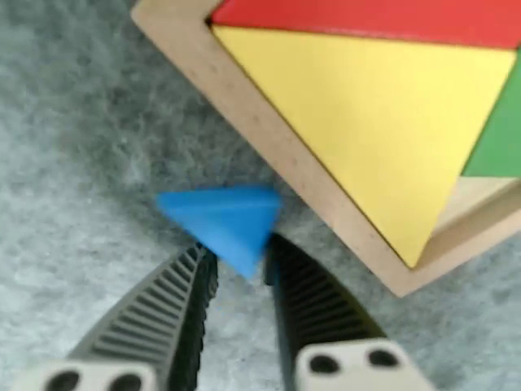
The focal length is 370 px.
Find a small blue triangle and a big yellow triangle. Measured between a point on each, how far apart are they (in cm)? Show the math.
Small blue triangle: pixel (221, 221), depth ≈ 11.6 cm
Big yellow triangle: pixel (366, 114), depth ≈ 10.2 cm
Offset across the image ≈ 5.1 cm
Depth offset = 11.6 − 10.2 = 1.4 cm
Distance = √(offset across the image² + depth offset²) = √(5.1² + 1.4²) = 5.3 cm
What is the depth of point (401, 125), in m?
0.105
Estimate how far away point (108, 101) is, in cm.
10.5
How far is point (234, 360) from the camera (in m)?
0.178
